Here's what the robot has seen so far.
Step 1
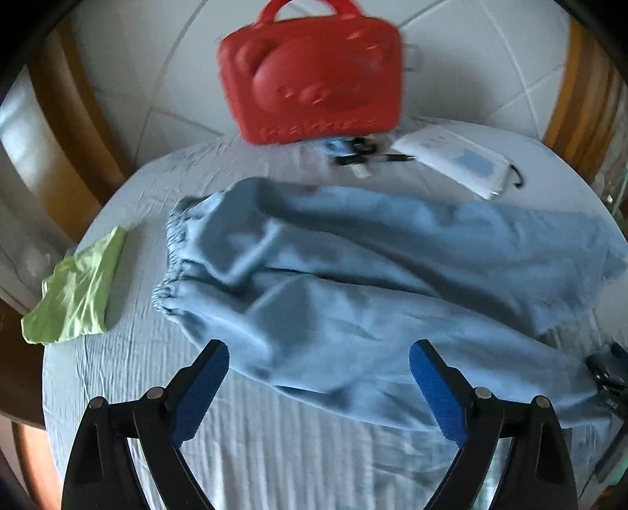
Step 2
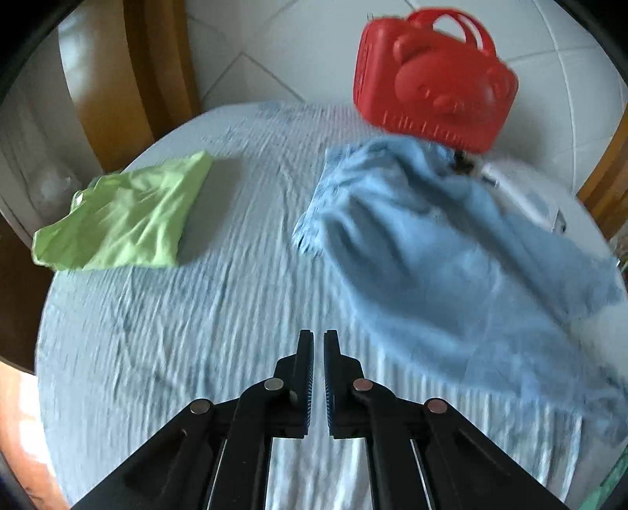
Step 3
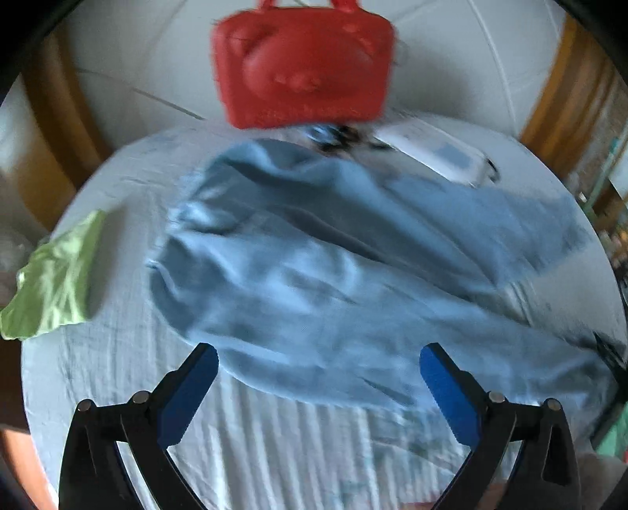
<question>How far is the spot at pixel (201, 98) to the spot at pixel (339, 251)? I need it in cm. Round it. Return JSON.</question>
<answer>{"result_cm": 61}</answer>
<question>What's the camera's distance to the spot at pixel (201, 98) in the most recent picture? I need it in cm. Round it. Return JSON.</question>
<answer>{"result_cm": 46}</answer>
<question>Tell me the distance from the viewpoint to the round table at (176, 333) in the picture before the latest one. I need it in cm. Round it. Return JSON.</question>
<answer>{"result_cm": 20}</answer>
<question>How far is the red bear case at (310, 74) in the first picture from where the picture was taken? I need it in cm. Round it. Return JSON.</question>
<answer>{"result_cm": 27}</answer>
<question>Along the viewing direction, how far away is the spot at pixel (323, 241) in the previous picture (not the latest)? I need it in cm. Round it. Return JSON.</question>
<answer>{"result_cm": 22}</answer>
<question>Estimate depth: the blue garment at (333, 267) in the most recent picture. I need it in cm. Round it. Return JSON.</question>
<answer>{"result_cm": 22}</answer>
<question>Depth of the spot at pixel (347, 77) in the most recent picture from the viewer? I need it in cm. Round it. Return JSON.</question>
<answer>{"result_cm": 28}</answer>
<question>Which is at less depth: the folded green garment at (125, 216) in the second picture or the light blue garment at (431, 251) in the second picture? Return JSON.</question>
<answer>{"result": "light blue garment"}</answer>
